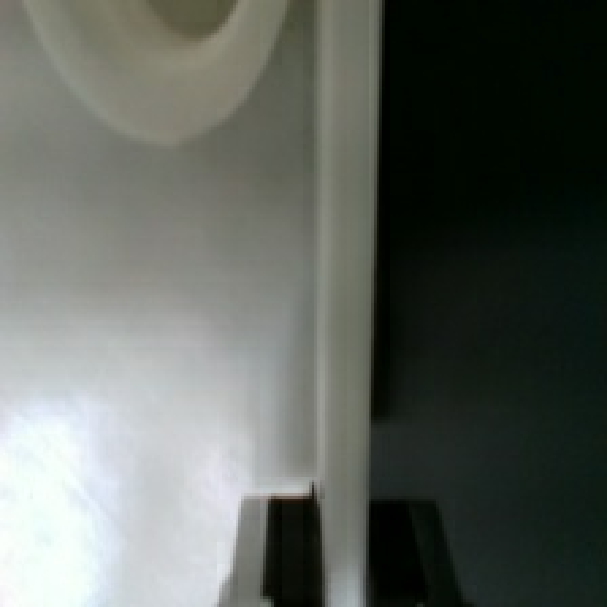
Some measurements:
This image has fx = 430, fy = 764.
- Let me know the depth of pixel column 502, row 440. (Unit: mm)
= 112
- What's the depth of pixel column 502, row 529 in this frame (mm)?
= 117
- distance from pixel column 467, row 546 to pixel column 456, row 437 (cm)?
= 2
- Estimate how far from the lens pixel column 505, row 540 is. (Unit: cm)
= 12
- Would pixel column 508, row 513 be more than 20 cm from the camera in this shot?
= No
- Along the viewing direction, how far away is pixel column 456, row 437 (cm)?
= 11
